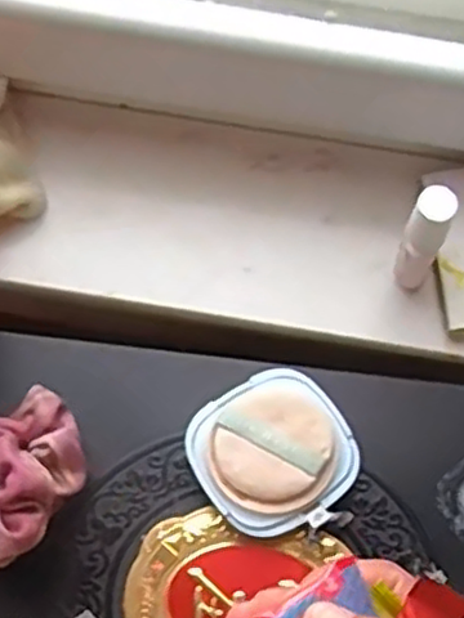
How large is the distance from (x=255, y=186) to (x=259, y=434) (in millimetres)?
144

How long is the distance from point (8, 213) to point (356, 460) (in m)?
0.216

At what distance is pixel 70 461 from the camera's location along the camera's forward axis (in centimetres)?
39.2

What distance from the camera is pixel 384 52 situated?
1.335 ft

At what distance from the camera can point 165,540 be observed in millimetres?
394

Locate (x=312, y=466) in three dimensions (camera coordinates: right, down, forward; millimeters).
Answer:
(38, 74, 389)

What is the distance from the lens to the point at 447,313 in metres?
0.431

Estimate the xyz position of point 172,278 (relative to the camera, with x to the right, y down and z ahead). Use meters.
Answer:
(-0.031, -0.015, 0.453)

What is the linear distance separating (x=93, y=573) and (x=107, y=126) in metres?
0.238

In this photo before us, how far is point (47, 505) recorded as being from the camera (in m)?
0.367

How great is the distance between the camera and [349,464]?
0.393 m

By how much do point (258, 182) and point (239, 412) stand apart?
135mm

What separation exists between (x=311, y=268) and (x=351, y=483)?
4.77 inches

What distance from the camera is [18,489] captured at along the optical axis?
36.1cm

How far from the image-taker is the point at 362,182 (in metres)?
0.465

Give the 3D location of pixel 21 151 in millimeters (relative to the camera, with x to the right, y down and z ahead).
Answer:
(-110, -81, 467)

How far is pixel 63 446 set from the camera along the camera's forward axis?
0.388 m

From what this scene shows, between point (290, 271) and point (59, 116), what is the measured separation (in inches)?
5.90
